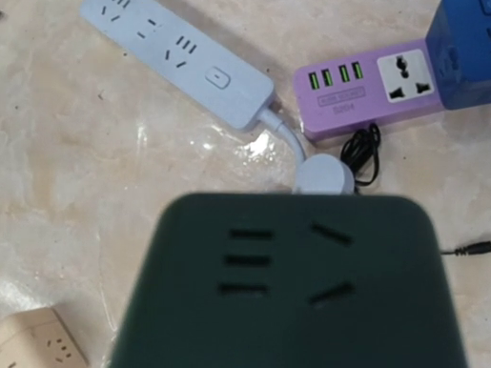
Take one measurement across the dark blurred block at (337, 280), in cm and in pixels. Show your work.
True span ≈ 5.1 cm
Edge pixels: (137, 280), (447, 280)
Apparent span = 447 - 137 = 310 px
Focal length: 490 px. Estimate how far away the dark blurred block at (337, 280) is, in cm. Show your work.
Depth = focal length × true span / apparent span = 490 × 5.1 / 310 = 8.1 cm
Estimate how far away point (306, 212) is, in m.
0.090
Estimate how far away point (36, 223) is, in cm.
36.4
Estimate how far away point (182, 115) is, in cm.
37.2
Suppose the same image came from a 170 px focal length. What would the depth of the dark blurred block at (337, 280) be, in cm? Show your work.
Depth = focal length × true span / apparent span = 170 × 5.1 / 310 = 2.8 cm
